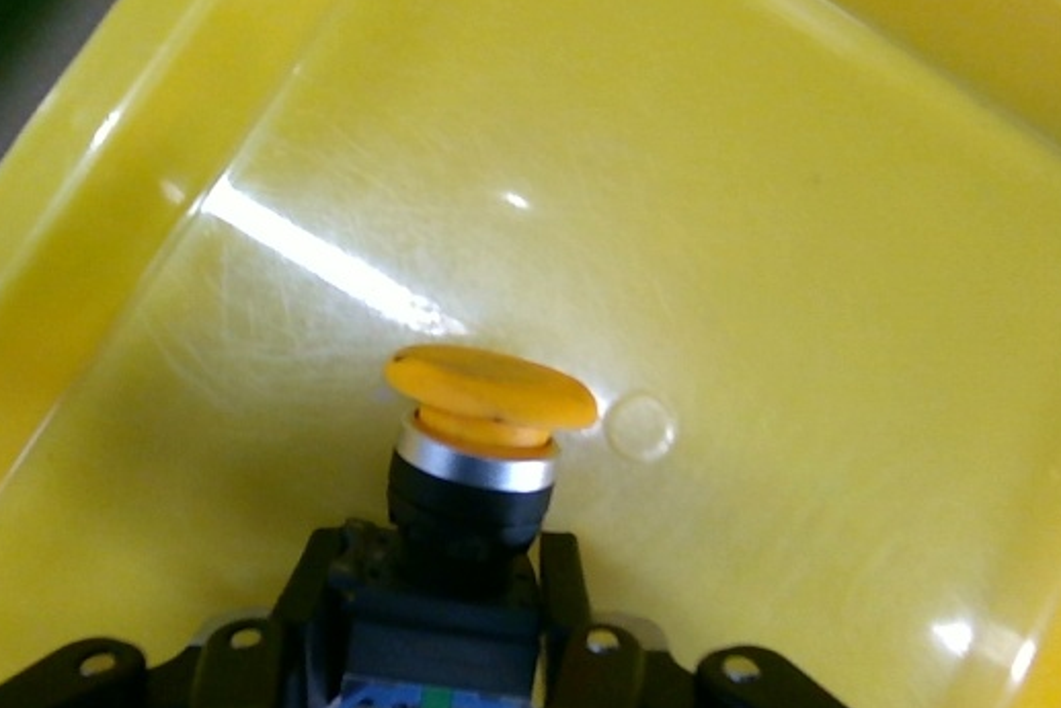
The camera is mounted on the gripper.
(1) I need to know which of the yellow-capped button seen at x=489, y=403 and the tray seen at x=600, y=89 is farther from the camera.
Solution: tray
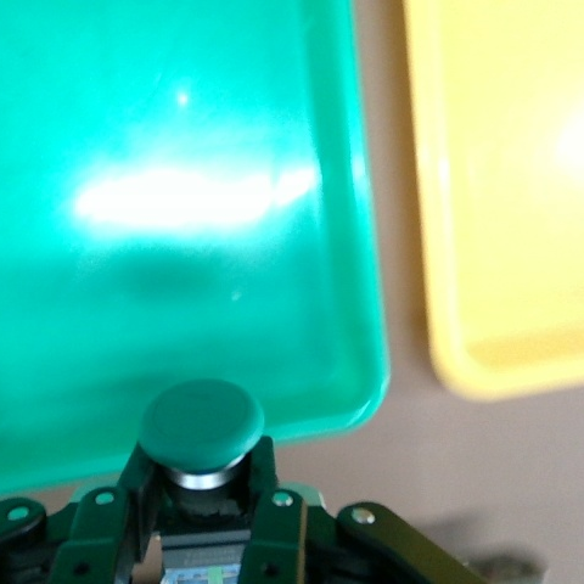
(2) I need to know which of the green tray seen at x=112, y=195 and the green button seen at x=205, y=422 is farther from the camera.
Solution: green tray
